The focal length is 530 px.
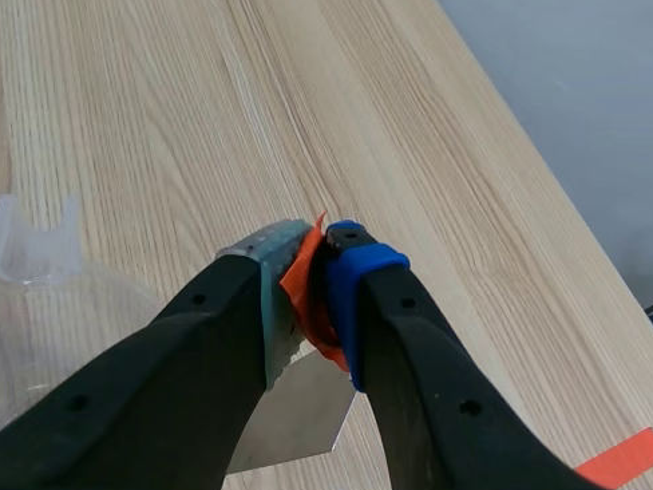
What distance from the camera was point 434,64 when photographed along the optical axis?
46.2 centimetres

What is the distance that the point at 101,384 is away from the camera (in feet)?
0.222

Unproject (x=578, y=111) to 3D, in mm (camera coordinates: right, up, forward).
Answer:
(394, 208, 782)

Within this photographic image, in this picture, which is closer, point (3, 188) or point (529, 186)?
point (3, 188)

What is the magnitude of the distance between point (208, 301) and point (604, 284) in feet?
1.205

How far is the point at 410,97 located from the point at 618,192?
64.5 centimetres

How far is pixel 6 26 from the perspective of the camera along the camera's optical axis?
34.1 centimetres

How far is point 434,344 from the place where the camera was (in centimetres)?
7.5

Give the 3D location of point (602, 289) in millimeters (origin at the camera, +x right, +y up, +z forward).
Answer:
(205, -34, 374)

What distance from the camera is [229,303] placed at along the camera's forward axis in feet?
0.295

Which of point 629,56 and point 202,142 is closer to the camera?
point 202,142

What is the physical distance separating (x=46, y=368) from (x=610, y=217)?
3.157 feet

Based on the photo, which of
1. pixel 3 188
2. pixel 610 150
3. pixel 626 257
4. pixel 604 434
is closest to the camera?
pixel 3 188

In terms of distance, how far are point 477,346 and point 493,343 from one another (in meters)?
0.012

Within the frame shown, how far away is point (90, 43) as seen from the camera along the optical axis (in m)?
0.355

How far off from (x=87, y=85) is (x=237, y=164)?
10.5cm

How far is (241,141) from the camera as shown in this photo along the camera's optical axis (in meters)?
0.349

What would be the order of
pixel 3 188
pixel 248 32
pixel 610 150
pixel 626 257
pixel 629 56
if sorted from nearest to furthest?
1. pixel 3 188
2. pixel 248 32
3. pixel 629 56
4. pixel 610 150
5. pixel 626 257

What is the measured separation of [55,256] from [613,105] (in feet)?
2.571

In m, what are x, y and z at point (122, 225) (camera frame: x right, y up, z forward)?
(-0.110, 0.011, 0.293)

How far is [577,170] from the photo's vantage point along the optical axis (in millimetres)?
875

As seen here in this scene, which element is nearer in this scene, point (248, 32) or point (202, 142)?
point (202, 142)

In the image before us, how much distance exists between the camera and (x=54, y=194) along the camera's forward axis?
29.1cm
